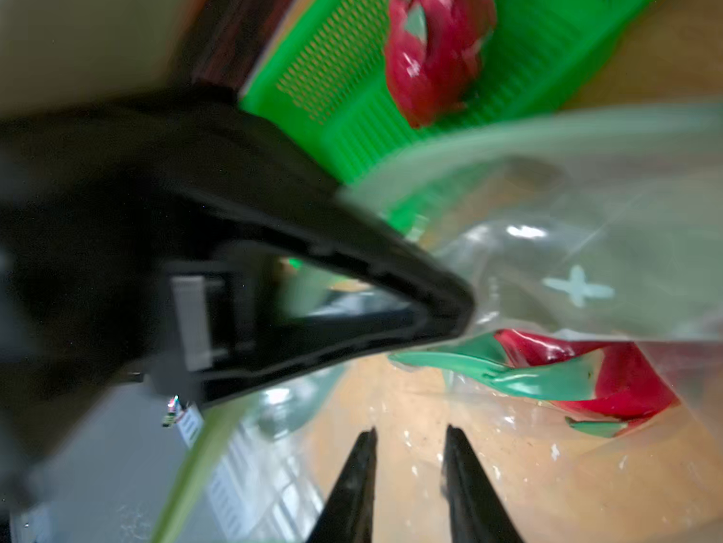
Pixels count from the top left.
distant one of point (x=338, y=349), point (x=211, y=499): point (x=211, y=499)
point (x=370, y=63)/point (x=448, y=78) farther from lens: point (x=370, y=63)
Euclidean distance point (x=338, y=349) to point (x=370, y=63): 38.9 centimeters
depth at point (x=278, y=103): 39.2 centimeters
